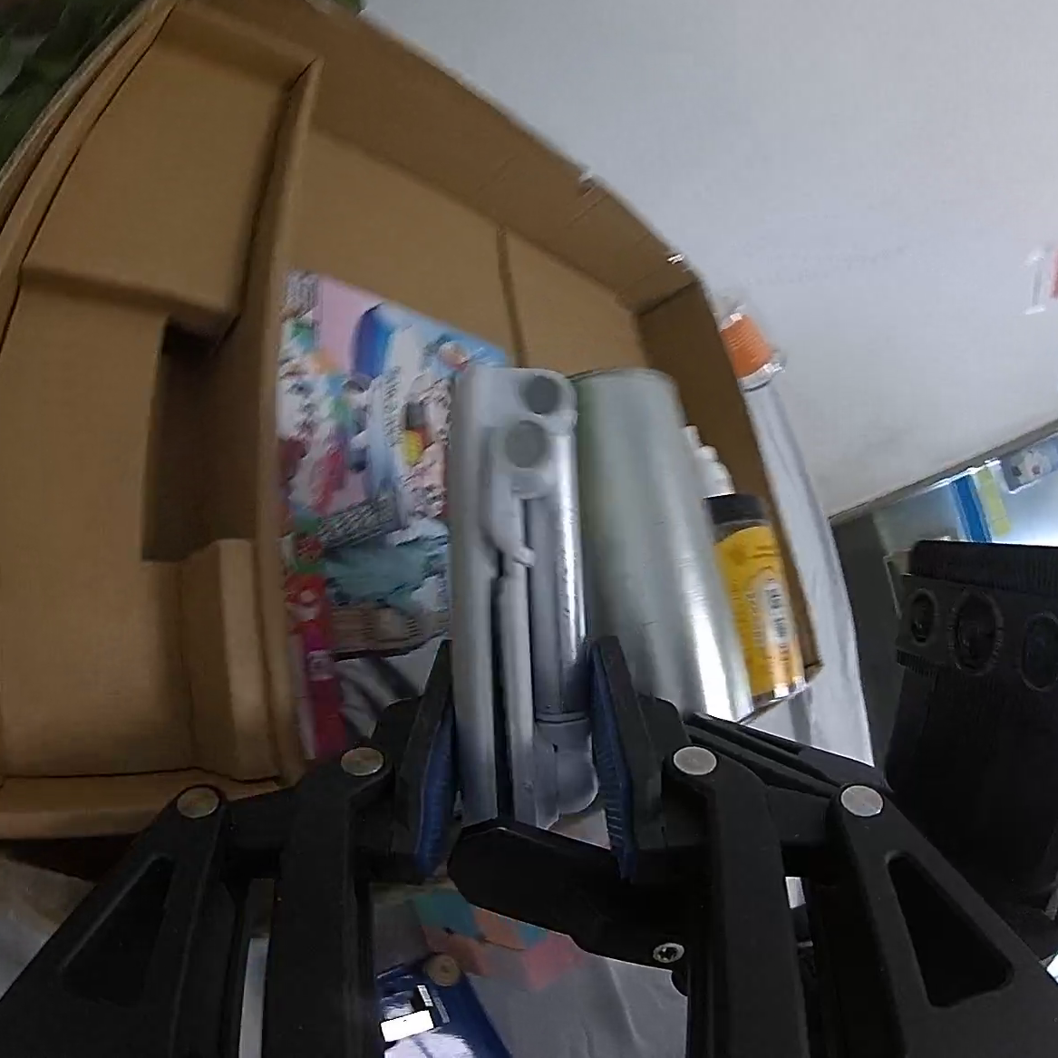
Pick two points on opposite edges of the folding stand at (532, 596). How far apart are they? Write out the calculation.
Actual span ≈ 2.6 cm
Edge pixels: (452, 600), (583, 594)
Span in pixels = √((583 - 452)² + (600 - 594)²) = 131 px
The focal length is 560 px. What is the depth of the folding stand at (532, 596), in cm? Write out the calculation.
Depth = focal length · actual span / span in pixels = 560 · 2.6 / 131 = 11.1 cm
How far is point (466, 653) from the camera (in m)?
0.101
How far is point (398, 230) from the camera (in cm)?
25.1
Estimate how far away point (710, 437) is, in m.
0.397
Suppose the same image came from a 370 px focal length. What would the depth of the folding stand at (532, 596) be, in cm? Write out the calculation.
Depth = focal length · actual span / span in pixels = 370 · 2.6 / 131 = 7.3 cm
